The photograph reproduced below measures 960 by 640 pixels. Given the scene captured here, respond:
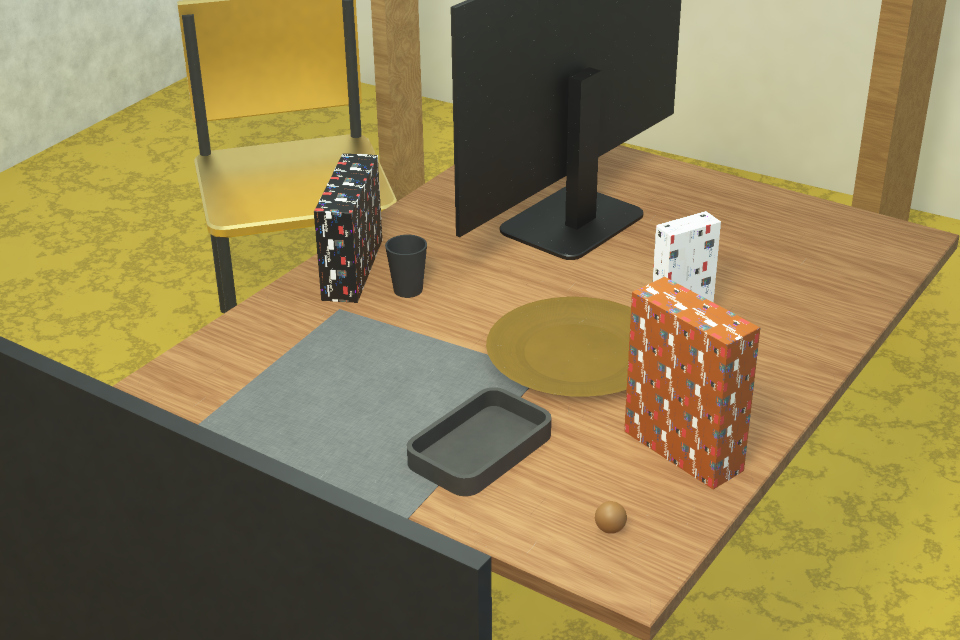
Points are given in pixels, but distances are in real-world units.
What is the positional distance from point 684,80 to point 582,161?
7.030ft

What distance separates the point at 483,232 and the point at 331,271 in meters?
0.329

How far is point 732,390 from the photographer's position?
1.728 metres

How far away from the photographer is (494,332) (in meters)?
2.085

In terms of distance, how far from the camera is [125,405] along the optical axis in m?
1.344

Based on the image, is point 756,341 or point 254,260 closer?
point 756,341

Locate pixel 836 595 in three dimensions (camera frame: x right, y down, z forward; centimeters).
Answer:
(71.1, 54.9, 278.1)

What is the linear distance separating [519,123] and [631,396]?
1.759 ft

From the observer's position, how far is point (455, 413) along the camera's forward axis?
1.896m

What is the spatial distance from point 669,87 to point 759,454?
87.5 centimetres

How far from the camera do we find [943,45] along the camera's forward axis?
3.878m

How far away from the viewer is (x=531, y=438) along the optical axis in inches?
72.89

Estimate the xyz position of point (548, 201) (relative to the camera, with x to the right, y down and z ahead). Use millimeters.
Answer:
(121, -209, 2459)

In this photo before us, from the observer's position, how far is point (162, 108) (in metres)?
4.842

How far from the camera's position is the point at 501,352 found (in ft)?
6.713

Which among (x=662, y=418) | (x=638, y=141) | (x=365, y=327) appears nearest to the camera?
(x=662, y=418)

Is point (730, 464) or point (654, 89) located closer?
point (730, 464)
